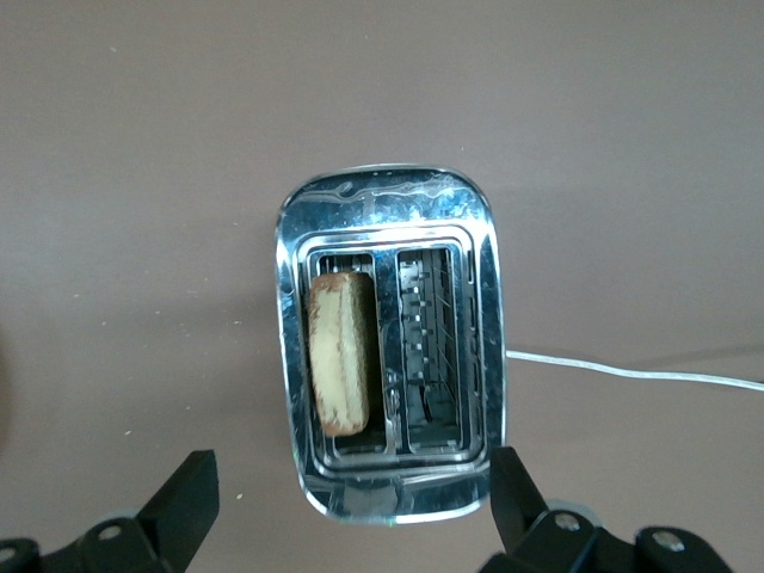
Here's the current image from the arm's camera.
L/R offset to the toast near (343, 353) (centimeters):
1.3 to the left
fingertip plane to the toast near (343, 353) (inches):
4.5
